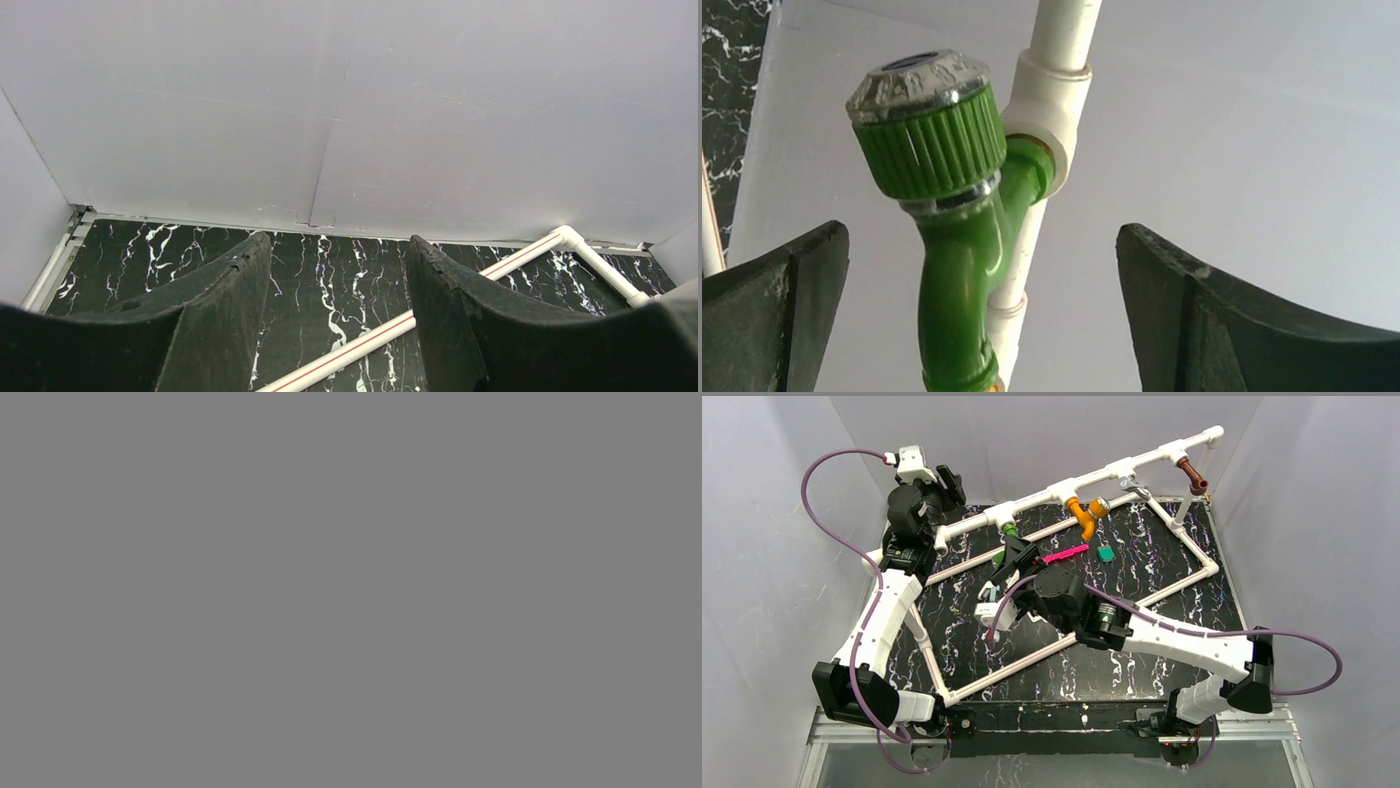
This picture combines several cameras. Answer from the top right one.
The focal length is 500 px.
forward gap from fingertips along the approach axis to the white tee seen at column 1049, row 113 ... 0.07 meters.
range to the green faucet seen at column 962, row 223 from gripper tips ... 0.02 meters.
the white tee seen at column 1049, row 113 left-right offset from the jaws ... 0.03 meters right.
